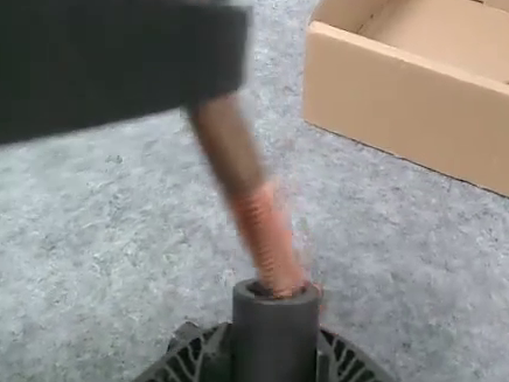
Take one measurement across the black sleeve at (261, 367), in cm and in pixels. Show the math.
Actual size: about 1.9 cm
Edges: (231, 367), (316, 367)
Size in the image = 316 - 231 = 85 px
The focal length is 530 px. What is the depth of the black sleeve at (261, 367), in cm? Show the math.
Depth = focal length * actual size / size in the image = 530 * 1.9 / 85 = 11.8 cm
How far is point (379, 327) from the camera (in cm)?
26.1
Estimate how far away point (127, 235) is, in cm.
28.4
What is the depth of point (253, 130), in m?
0.328
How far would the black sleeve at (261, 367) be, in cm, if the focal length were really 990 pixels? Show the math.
Depth = focal length * actual size / size in the image = 990 * 1.9 / 85 = 22.1 cm
